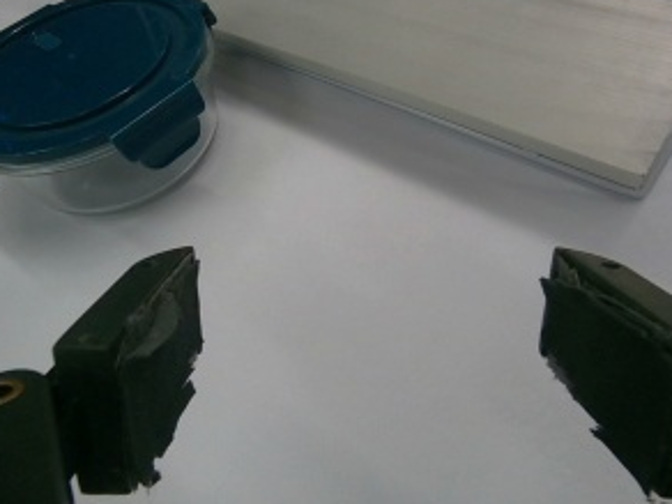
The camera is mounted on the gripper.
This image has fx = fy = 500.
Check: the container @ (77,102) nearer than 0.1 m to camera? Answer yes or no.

no

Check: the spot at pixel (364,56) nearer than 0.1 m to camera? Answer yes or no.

no

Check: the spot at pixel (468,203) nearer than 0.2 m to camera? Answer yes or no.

no

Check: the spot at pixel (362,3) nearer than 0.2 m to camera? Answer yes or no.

no

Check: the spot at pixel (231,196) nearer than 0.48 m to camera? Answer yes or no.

yes

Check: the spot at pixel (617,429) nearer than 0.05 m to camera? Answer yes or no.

no

